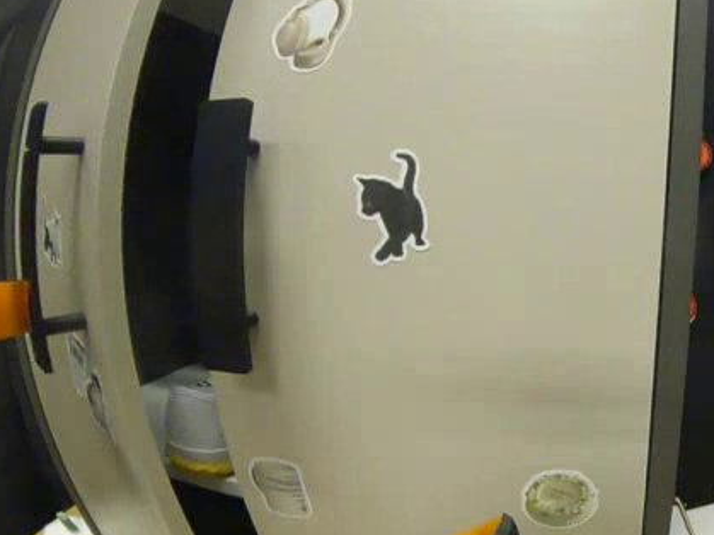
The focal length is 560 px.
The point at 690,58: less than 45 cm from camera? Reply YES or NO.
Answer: YES
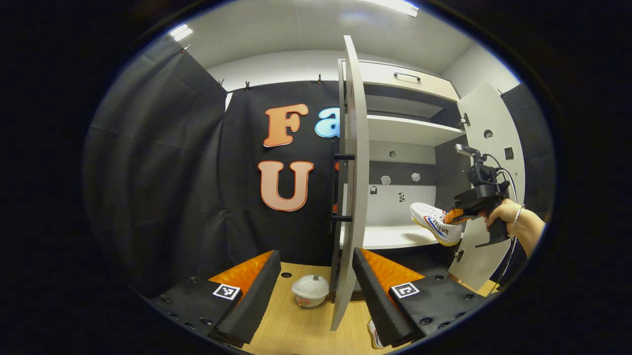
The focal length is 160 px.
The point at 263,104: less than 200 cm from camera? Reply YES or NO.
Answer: YES
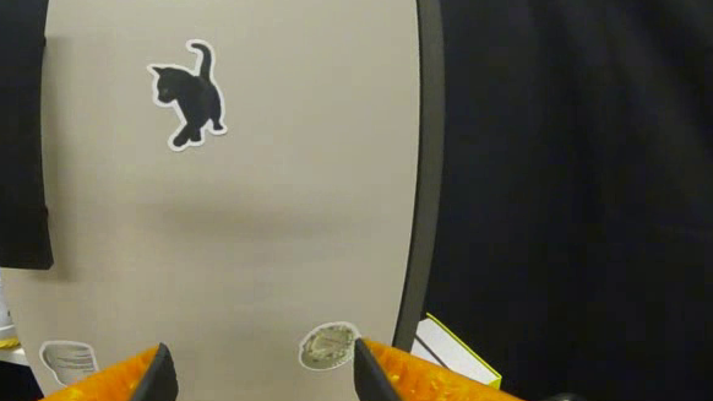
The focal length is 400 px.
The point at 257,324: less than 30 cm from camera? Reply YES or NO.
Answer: YES
